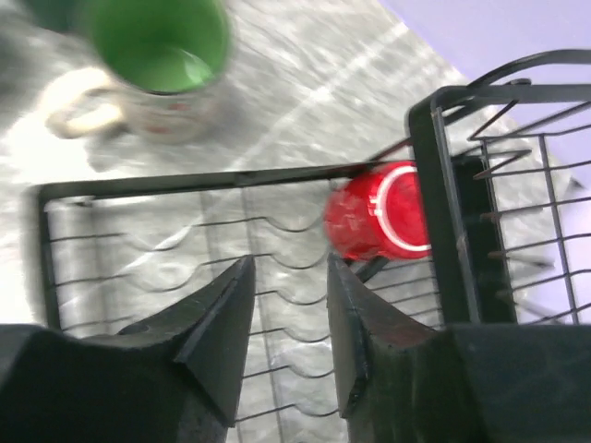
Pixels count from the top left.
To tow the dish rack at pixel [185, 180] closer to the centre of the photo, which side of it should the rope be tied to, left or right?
Right.
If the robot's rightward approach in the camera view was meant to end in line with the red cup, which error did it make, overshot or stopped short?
Stopped short.
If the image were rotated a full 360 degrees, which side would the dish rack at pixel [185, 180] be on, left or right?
Left.
